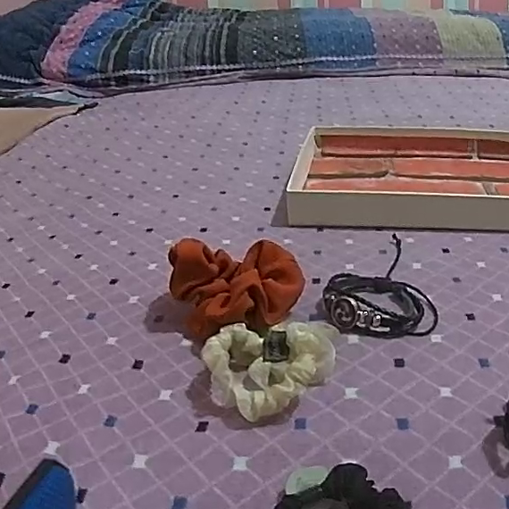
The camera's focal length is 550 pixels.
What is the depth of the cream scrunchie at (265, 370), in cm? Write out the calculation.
True span: about 7.1 cm
Edge pixels: (207, 373), (332, 371)
Span in the image = sqrt((332 - 207)^2 + (373 - 371)^2) = 125 px
Distance from the camera = focal length * true span / span in the image = 550 * 7.1 / 125 = 31.2 cm
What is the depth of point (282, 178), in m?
0.641
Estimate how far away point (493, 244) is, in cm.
46.4
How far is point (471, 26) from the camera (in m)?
1.215
